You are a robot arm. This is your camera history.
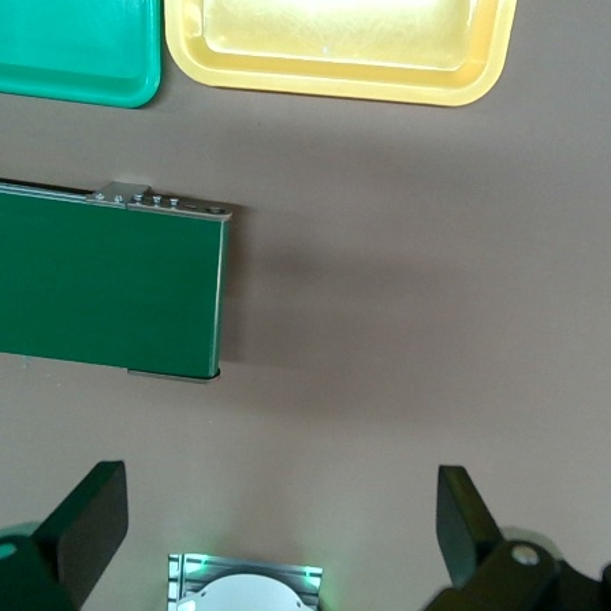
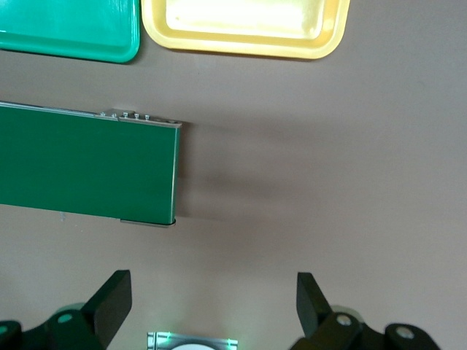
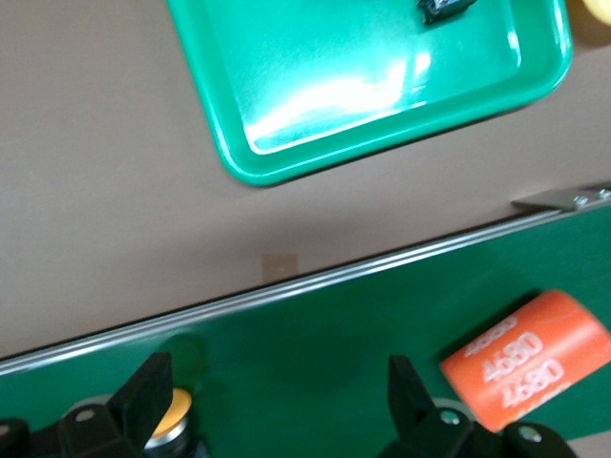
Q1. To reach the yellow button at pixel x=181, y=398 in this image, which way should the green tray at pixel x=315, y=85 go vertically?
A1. down

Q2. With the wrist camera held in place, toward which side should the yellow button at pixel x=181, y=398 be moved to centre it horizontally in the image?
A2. right

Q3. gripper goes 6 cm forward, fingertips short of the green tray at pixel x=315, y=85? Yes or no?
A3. Yes

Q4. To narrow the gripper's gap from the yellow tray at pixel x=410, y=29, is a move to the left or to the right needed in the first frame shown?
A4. right

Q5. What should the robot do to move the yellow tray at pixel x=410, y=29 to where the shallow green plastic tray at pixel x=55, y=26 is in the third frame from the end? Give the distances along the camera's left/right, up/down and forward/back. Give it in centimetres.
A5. 29 left / 0 up / 0 forward

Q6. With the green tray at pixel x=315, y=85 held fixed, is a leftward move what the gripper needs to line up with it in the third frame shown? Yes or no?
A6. No

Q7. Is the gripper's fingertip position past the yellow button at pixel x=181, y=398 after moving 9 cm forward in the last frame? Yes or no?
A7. Yes

